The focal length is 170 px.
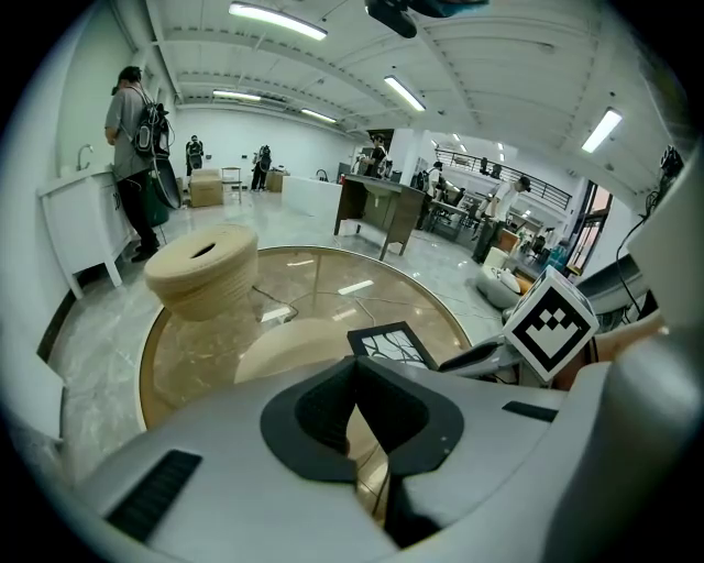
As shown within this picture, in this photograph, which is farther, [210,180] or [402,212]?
[210,180]

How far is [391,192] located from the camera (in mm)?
1580

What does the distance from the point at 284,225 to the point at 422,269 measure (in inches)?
72.37

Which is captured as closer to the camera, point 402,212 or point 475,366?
point 475,366

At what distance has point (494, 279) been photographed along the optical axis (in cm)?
139.9

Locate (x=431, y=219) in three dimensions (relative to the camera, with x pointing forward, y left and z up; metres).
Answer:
(3.947, -2.003, 1.541)

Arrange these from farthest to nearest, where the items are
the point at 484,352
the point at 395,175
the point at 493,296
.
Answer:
the point at 395,175
the point at 493,296
the point at 484,352

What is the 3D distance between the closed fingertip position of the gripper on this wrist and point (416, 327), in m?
0.353

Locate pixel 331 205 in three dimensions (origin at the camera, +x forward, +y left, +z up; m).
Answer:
(2.851, 0.410, 1.337)

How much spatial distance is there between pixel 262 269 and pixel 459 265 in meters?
2.610

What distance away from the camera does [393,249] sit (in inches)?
84.90

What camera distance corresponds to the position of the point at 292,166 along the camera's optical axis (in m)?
4.906

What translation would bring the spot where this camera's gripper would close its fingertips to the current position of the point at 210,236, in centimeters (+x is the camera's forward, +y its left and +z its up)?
(15.8, 29.6, 13.7)

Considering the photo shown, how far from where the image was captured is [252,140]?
375.0 cm

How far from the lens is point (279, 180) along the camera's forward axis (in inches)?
178.49

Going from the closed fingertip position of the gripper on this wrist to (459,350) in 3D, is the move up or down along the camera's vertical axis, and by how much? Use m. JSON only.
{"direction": "down", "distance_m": 0.101}

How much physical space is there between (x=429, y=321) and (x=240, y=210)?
3150 millimetres

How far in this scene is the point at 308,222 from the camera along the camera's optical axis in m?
2.387

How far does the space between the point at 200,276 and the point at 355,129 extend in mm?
6858

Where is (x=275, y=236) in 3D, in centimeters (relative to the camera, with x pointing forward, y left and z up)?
(170.9, 87.0, 46.3)

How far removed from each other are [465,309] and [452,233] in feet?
10.355

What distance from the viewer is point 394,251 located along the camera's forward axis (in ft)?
6.802

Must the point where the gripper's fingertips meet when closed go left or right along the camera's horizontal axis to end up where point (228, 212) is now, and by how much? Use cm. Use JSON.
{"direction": "left", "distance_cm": 200.8}

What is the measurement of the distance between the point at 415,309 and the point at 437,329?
8.4 cm

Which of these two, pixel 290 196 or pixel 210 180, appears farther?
pixel 290 196

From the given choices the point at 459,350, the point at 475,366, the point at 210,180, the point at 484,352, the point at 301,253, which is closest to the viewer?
the point at 475,366

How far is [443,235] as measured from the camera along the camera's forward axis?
388.6 centimetres
